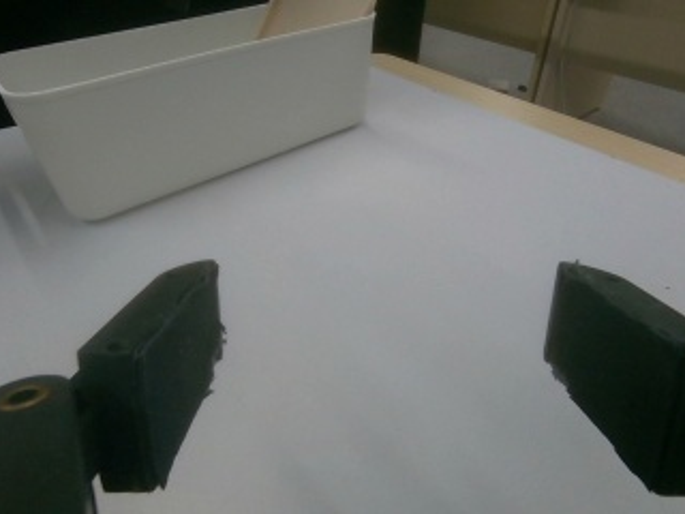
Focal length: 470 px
The spot at pixel 392,461 — depth (cm)?
Maybe 19.0 cm.
What's the distance from my viewpoint to the spot at pixel 645,28 (cm)?
It's about 130.6 cm away.
Is the spot at pixel 538,472 more remote from the camera than the spot at pixel 519,161?
No
